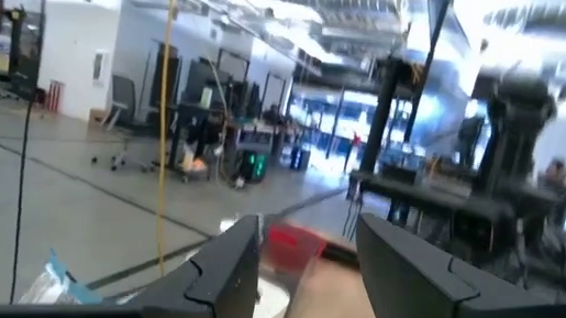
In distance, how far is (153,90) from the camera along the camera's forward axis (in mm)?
5185

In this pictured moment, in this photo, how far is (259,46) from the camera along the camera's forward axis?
5.344m

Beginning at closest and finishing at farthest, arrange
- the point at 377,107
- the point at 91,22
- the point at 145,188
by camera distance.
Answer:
the point at 377,107, the point at 145,188, the point at 91,22

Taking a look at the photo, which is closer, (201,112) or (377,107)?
(377,107)

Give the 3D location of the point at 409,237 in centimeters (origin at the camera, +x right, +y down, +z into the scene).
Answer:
(3.1, 1.9, 8.7)

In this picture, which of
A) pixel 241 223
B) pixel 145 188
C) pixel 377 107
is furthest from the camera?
pixel 145 188

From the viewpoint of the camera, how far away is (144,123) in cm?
488.4

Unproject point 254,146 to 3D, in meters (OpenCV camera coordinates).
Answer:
(-0.417, -0.172, 5.120)

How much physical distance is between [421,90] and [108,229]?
2470 millimetres

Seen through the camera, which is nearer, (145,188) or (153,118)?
(145,188)

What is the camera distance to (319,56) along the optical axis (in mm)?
5333

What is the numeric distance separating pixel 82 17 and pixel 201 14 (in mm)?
1793

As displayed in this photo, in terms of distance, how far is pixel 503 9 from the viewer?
3.768 metres

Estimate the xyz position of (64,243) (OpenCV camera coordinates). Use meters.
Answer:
(-1.434, 0.555, 2.263)

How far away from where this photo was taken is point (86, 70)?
17.428 ft

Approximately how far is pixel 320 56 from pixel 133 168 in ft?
10.112

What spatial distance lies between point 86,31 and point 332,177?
4.330 m

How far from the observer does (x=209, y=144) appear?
193.11 inches

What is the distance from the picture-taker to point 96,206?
3.008 meters

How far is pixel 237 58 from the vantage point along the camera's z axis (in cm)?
536.8

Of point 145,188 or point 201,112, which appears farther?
point 201,112

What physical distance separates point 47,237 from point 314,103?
12.995ft
